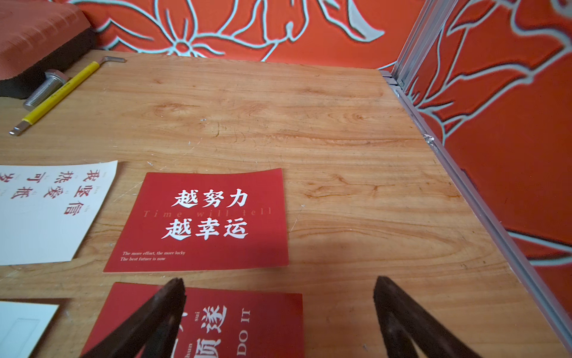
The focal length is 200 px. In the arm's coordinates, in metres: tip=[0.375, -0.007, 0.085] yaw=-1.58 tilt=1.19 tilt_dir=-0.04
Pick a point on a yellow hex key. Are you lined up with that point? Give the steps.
Yellow hex key: at (44, 107)
Going straight down, the gripper lands at: (275, 316)
Gap right in the picture ~ -0.295 m
Gap up in the picture ~ 0.198 m
Picture right, in the arm's axes = (cos(yaw), sin(yaw)) = (cos(-1.58), sin(-1.58)) = (-0.009, -1.000)
Picture up, in the arm's axes = (-sin(yaw), cos(yaw)) = (1.000, -0.009)
Move = gap right * picture right + gap up * picture up = -0.295 * (-0.009, -1.000) + 0.198 * (1.000, -0.009) = (0.201, 0.293) m
New position = tip + move = (0.375, -0.007) + (0.201, 0.293) = (0.576, 0.286) m
Length of the move = sqrt(0.201**2 + 0.293**2) = 0.355 m
Lined up (within 0.02 m)? 0.355 >= 0.02, so no
